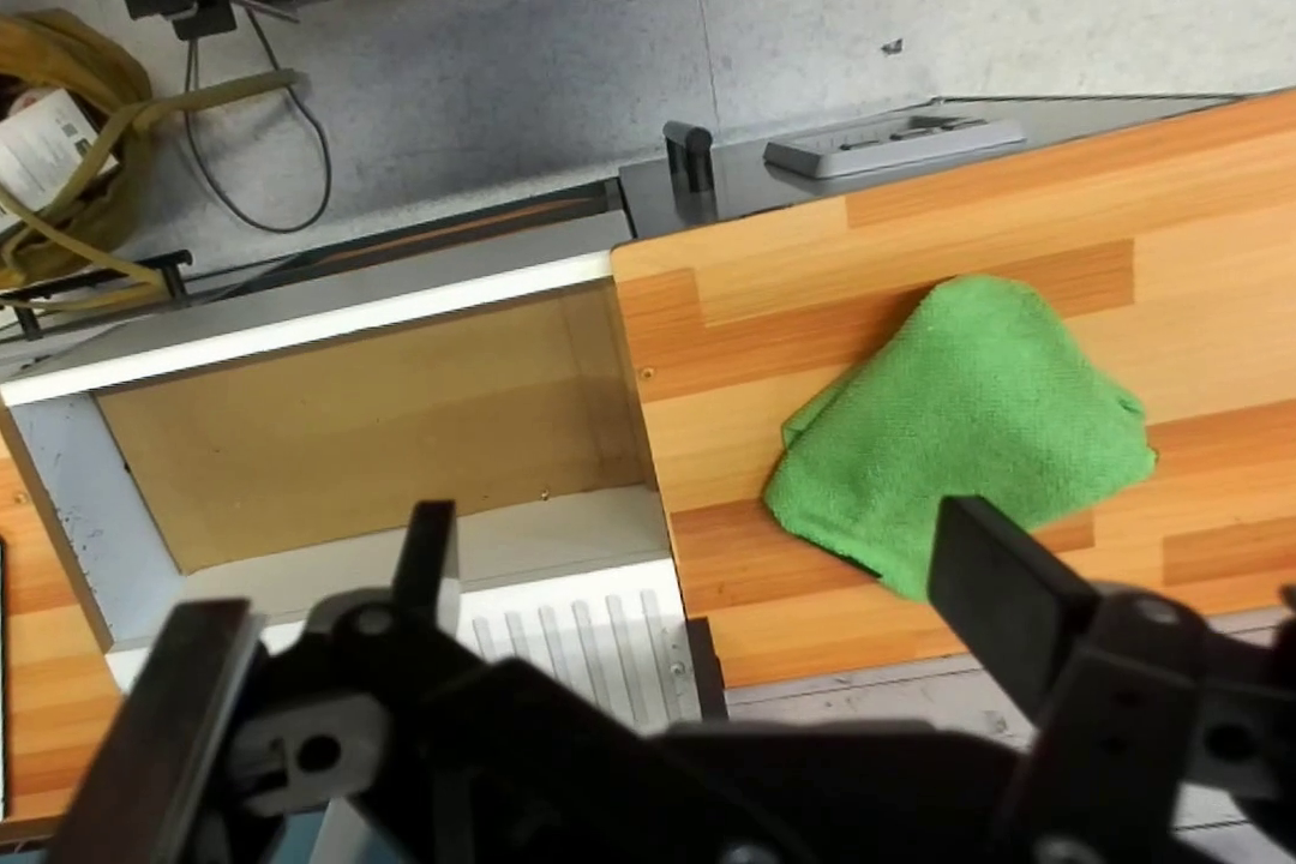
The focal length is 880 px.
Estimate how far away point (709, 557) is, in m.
0.45
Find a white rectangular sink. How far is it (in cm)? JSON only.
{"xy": [384, 421], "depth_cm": 53.7}
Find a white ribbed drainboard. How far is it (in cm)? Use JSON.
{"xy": [612, 649], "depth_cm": 47.5}
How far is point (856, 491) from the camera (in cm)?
40.6
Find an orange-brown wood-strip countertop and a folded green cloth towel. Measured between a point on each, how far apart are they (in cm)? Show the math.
Orange-brown wood-strip countertop: at (1224, 313), depth ≈ 38.9 cm
Folded green cloth towel: at (966, 421), depth ≈ 36.6 cm
Offset in the image plane ≈ 13.4 cm
Depth offset = 38.9 - 36.6 = 2.3 cm
Distance = √(offset in the image plane² + depth offset²) = √(13.4² + 2.3²) = 13.6 cm
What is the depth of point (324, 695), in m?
0.10
